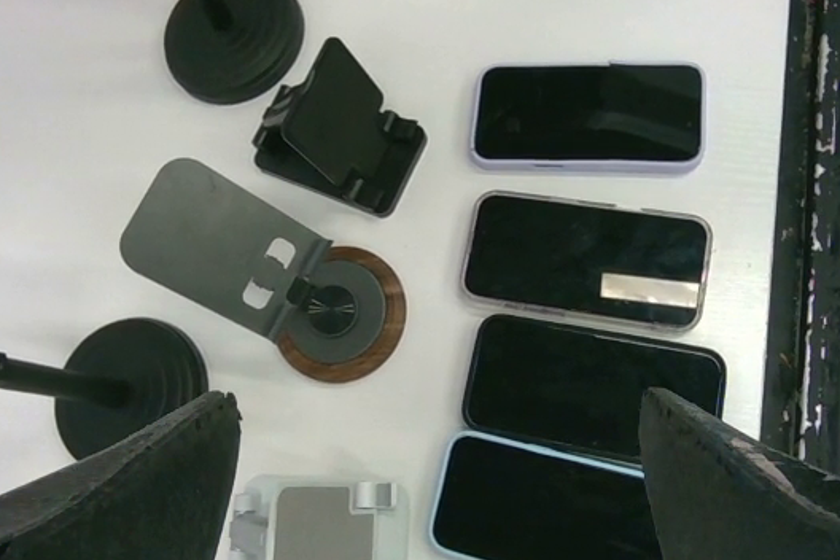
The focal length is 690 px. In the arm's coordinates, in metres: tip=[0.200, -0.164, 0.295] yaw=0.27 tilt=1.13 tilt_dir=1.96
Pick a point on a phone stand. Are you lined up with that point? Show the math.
Phone stand: pixel (333, 143)
Where the gripper would land, going straight down: (547, 455)
Error right in the image ≈ -0.120 m
Error up in the image ≈ 0.189 m
Image right, in the arm's axes = (cos(yaw), sin(yaw)) = (cos(0.27), sin(0.27)) = (0.964, 0.267)
Image up, in the arm's axes = (-sin(yaw), cos(yaw)) = (-0.267, 0.964)
Move = error right × image right + error up × image up = -0.120 × (0.964, 0.267) + 0.189 × (-0.267, 0.964) = (-0.166, 0.150) m
Target = tip + move = (0.200, -0.164) + (-0.166, 0.150) = (0.034, -0.014) m
Distance to move = √((-0.166)² + 0.150²) = 0.224 m
Lined up (within 0.02 m)? 0.224 ≥ 0.02, so no
